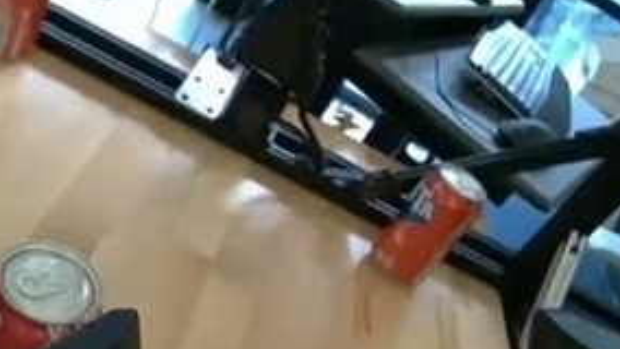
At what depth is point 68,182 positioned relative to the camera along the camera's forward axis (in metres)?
0.60

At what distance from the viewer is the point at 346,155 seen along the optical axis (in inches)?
35.19

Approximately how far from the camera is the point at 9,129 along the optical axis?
0.61 m

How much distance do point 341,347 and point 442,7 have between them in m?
0.73

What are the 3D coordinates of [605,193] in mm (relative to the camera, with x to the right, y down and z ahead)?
(308, 20, 757)

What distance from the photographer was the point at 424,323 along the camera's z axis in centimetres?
70.4

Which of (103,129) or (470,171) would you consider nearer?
(103,129)

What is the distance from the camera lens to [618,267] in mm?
1371

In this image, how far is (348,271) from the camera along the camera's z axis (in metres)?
0.71

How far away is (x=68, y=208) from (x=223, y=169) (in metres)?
0.20

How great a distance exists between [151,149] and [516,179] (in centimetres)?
50.1

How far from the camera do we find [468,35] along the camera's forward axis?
1.34 meters

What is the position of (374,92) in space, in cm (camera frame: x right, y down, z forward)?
(9.2, -11.7, 104.1)

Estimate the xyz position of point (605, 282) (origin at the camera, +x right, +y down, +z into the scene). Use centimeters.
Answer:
(56.9, 21.0, 138.5)

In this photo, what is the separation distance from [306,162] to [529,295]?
0.974 ft

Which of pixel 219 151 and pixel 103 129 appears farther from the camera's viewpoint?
pixel 219 151

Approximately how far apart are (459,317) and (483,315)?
4.2 centimetres

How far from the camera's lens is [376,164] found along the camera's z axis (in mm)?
916

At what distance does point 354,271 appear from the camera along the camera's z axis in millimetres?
712

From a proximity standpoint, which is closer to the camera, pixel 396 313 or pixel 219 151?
pixel 396 313

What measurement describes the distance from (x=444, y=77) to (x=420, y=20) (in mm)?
101
